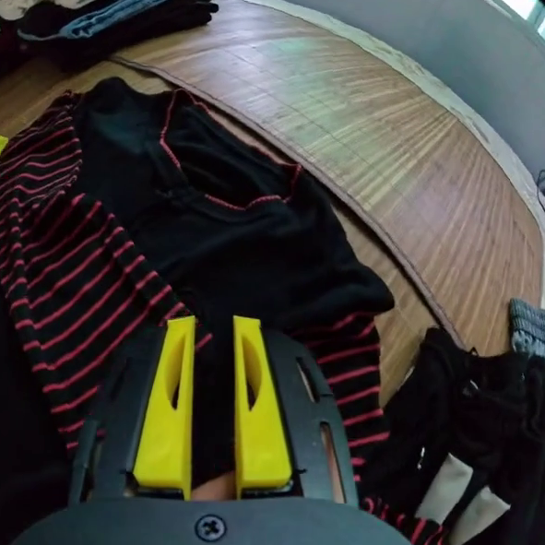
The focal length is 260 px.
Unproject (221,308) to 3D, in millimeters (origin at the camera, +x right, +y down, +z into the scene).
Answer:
(-33, 23, 164)

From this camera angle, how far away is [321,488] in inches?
1.93

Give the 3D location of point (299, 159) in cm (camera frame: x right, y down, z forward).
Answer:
(2.7, -10.4, 23.4)

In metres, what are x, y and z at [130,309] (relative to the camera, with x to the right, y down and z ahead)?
(-0.091, 0.021, 0.147)

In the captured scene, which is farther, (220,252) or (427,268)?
(427,268)

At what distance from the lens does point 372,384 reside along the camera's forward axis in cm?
16.9

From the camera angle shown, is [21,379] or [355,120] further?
[355,120]

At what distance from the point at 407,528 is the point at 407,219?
0.252 meters

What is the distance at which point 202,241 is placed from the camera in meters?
0.179

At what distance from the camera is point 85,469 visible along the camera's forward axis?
0.133 feet

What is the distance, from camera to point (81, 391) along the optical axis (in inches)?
4.65

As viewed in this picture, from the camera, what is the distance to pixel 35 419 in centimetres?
10.3

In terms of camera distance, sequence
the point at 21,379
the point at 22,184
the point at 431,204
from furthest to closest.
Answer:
the point at 431,204, the point at 22,184, the point at 21,379

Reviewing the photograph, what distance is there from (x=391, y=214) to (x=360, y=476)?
8.60 inches

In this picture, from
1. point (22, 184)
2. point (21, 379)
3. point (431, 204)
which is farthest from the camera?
point (431, 204)

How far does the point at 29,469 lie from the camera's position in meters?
0.085

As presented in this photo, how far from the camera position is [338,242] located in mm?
194

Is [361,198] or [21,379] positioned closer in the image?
[21,379]

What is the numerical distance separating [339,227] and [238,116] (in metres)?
0.154

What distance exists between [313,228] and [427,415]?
0.161 m

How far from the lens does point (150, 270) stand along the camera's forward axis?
155mm

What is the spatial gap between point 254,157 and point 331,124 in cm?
11.9
